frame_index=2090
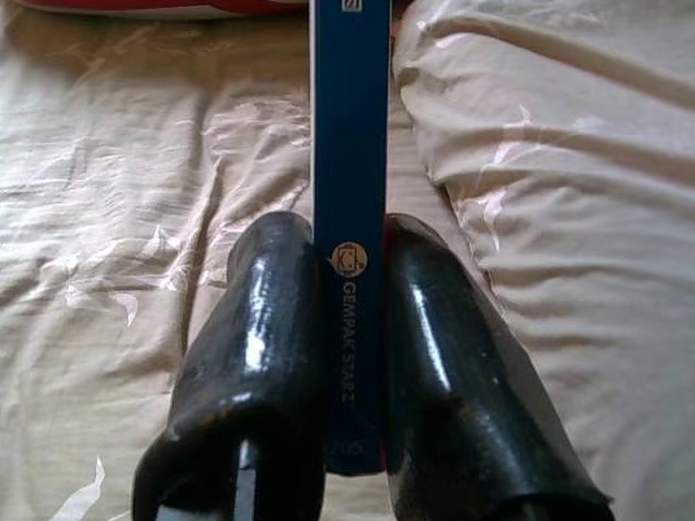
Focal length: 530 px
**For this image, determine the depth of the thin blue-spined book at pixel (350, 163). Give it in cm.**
7.3 cm

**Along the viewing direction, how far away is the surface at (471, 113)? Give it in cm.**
47.1 cm

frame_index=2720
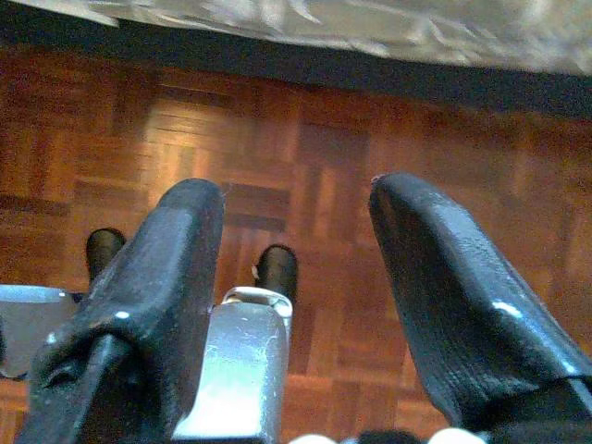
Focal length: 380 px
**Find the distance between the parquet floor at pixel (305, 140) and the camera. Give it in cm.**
66.8 cm

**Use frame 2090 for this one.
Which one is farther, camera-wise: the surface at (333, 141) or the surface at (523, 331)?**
the surface at (523, 331)

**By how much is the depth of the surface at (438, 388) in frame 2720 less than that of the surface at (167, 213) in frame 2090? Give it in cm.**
42.7 cm

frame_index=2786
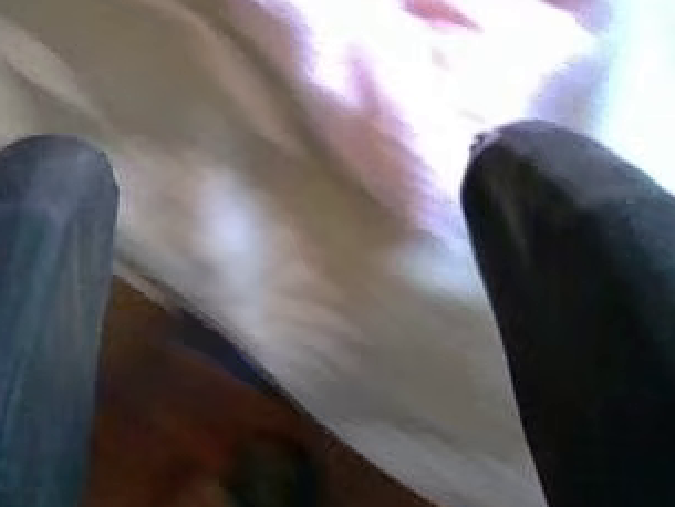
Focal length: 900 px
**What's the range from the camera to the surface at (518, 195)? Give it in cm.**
9.0 cm

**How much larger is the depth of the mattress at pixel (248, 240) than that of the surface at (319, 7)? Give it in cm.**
4.3 cm

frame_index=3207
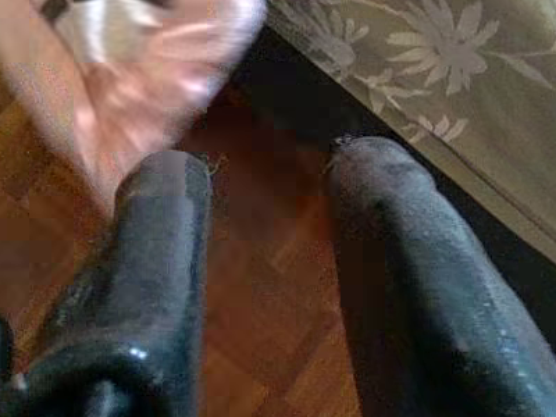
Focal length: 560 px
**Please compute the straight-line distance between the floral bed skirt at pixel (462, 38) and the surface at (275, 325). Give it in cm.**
43.6 cm

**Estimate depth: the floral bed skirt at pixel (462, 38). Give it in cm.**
42.6 cm

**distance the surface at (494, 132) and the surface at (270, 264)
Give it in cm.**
33.9 cm

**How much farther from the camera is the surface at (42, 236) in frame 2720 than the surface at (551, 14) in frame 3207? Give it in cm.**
27.9 cm

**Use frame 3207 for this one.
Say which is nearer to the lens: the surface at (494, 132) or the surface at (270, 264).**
the surface at (494, 132)

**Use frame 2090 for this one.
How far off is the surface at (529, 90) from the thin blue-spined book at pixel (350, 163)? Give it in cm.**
44.1 cm

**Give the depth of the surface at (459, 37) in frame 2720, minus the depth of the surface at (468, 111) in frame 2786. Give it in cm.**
22.6 cm

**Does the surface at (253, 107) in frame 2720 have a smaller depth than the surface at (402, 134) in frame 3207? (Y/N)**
N

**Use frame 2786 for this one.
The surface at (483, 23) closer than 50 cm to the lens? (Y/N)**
Y

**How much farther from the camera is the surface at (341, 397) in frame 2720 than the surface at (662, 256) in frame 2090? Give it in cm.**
34.2 cm

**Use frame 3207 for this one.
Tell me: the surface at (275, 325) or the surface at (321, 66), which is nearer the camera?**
the surface at (321, 66)

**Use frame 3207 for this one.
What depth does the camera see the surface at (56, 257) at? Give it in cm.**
63.7 cm

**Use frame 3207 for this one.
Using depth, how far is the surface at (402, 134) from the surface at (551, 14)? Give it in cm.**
19.2 cm

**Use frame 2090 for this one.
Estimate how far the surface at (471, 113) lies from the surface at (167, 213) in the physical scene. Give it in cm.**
29.7 cm

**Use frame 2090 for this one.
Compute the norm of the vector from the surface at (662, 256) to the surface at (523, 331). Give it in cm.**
10.1 cm

